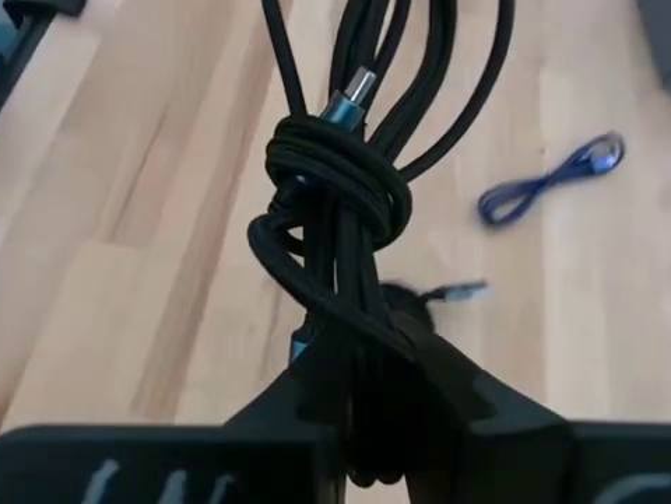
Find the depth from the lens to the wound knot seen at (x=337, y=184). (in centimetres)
10.5 centimetres
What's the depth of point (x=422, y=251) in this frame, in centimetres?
32.7 centimetres
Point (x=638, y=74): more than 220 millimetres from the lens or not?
yep
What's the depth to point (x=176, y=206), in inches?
12.1 inches
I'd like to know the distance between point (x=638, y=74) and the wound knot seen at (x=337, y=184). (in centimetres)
45.9 centimetres
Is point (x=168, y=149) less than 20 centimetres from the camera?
nope
